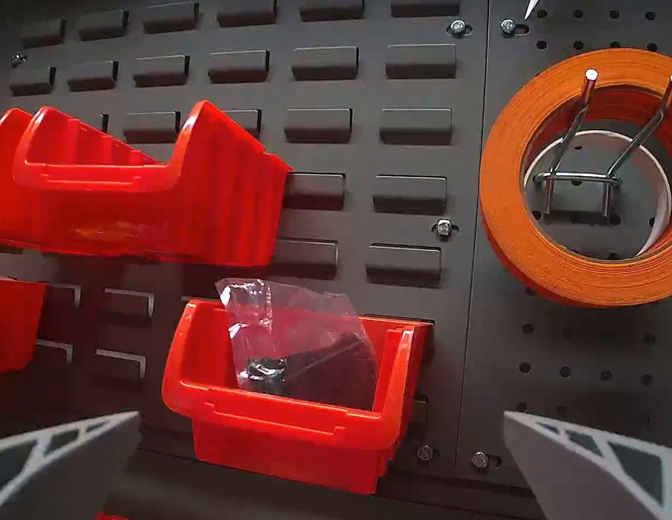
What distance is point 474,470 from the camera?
0.342 m

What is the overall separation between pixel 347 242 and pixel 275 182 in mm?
66

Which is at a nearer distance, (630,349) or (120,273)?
(630,349)

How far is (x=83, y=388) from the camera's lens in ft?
1.381

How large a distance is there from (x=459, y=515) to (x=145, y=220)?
10.74 inches

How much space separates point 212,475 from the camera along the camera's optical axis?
0.389 m

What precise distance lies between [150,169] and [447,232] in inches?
8.03

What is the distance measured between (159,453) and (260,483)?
8.5 cm

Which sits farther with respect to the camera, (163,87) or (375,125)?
(163,87)

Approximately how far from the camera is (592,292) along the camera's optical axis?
0.223m

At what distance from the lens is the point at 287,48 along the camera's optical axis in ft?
1.389

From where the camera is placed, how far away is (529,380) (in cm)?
34.3

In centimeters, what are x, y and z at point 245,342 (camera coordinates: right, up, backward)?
(-4.3, -3.9, -25.3)

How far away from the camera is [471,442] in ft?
1.133

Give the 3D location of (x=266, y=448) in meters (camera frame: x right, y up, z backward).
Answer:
(-0.029, -0.080, -0.223)

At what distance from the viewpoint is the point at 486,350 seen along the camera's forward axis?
0.352m

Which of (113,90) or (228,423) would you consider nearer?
(228,423)

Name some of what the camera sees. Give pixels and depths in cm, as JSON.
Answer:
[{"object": "orange tape roll", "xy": [611, 277], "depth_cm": 22.2}, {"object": "pegboard", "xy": [619, 377], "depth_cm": 32.9}]
